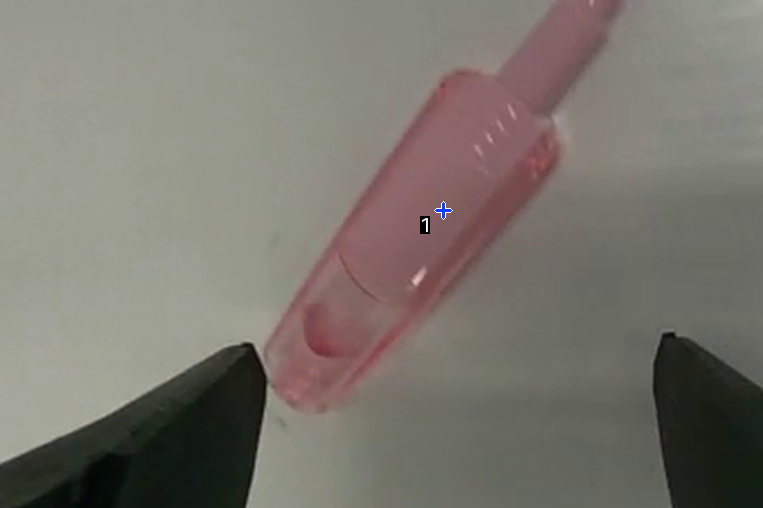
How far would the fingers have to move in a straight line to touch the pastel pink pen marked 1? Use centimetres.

3.5 cm

